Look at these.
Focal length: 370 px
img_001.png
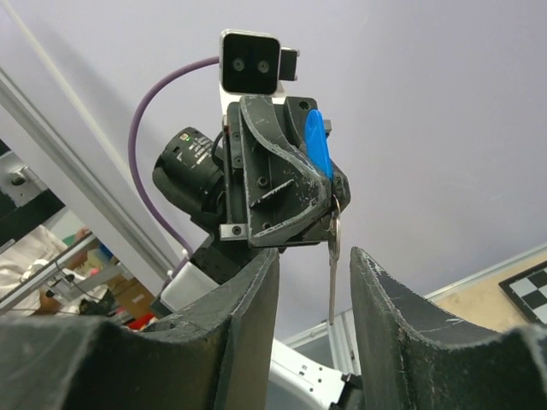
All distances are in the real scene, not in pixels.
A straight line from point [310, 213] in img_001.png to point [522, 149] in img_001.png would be 70.3 centimeters long.
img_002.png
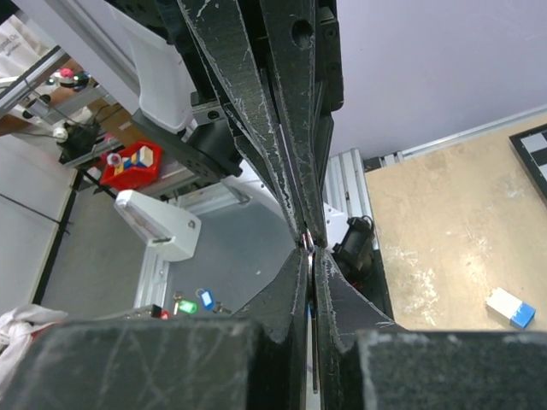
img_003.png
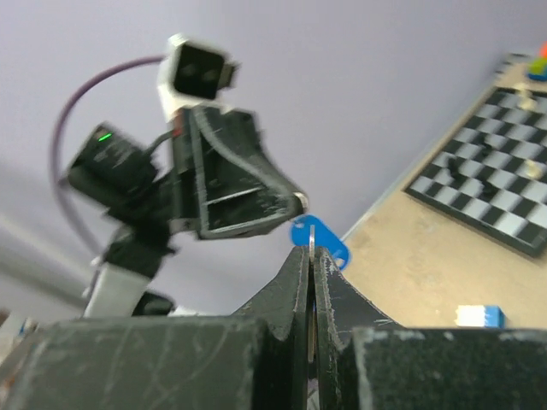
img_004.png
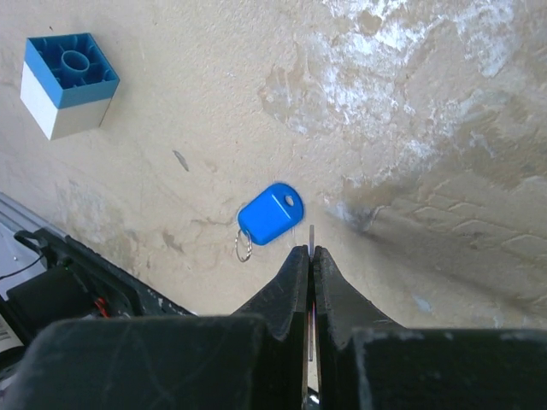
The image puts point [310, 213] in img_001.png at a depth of 17.7 centimeters.
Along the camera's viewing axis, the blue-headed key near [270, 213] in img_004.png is 18.2 centimeters out.
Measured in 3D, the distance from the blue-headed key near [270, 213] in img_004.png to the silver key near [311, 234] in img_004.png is 2.3 centimeters.
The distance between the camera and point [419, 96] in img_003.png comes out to 83.7 centimeters.
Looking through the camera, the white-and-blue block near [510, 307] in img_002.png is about 50.1 centimeters away.
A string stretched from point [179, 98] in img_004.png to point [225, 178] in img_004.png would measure 4.7 centimeters.
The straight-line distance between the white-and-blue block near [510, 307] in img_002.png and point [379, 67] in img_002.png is 47.0 centimeters.
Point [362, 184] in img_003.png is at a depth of 87.8 centimeters.
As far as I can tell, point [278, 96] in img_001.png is 29.0 centimeters from the camera.
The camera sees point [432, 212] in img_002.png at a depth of 67.6 centimeters.
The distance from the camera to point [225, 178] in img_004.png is 20.1 centimeters.
